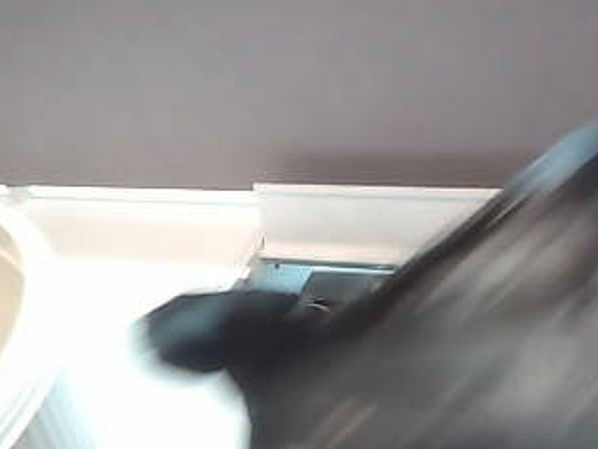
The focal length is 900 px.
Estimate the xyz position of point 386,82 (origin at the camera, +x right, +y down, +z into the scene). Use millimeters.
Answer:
(67, -109, 696)

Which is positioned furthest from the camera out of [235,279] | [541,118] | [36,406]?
[235,279]

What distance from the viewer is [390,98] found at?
70.4 centimetres

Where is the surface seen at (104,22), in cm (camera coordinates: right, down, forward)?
(-16.4, -17.0, 75.8)

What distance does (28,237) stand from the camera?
37.6cm

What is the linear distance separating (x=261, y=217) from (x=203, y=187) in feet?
0.202

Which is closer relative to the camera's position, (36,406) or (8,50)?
(36,406)

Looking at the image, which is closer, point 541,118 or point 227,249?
point 541,118

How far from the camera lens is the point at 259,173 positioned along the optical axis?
31.69 inches

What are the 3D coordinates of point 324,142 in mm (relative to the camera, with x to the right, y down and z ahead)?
(22, -69, 754)

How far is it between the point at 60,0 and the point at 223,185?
0.213 metres

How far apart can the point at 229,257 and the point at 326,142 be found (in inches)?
5.34

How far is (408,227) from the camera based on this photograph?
73.5 centimetres

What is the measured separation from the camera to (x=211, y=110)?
2.551 feet

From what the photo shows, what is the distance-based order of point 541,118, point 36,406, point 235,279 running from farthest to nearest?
point 235,279, point 541,118, point 36,406

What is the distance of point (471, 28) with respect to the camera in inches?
25.31

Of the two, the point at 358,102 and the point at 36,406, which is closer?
the point at 36,406

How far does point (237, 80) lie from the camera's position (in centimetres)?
74.7

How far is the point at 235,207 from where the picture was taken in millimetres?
859

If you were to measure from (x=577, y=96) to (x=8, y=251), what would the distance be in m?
0.428

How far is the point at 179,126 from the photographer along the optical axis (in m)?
0.801

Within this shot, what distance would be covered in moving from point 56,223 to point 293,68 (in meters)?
0.333

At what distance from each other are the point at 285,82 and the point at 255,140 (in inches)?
2.78
